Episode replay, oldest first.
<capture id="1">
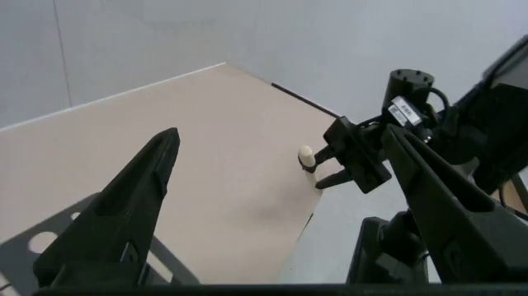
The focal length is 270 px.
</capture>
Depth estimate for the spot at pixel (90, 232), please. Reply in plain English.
Around 73 mm.
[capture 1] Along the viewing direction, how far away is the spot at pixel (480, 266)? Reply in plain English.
Close to 72 mm.
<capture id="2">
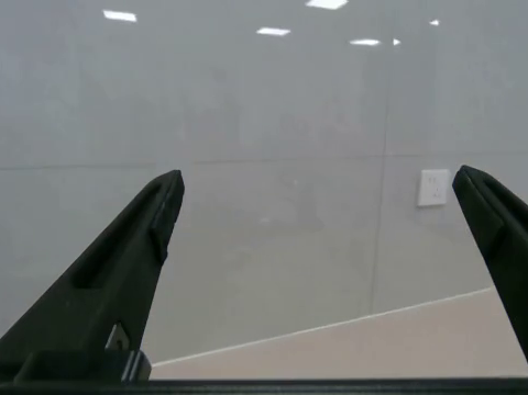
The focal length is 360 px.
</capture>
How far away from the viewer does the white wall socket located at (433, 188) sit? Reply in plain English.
Approximately 878 mm.
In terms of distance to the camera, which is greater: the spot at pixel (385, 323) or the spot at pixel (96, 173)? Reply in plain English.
I'd go with the spot at pixel (385, 323).
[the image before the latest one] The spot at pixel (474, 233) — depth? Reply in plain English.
Its depth is about 74 mm.
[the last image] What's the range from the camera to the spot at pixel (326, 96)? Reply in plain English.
About 727 mm.
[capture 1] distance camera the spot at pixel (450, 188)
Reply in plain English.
I'd say 91 mm.
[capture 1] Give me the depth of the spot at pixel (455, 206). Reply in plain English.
About 82 mm.
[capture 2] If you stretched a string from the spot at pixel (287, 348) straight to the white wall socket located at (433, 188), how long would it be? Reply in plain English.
Roughly 530 mm.
